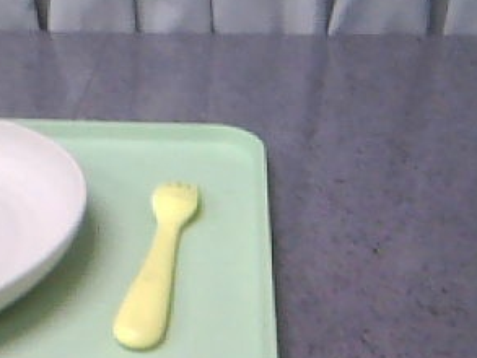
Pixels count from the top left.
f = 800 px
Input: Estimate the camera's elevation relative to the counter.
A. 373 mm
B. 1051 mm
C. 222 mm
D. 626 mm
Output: C
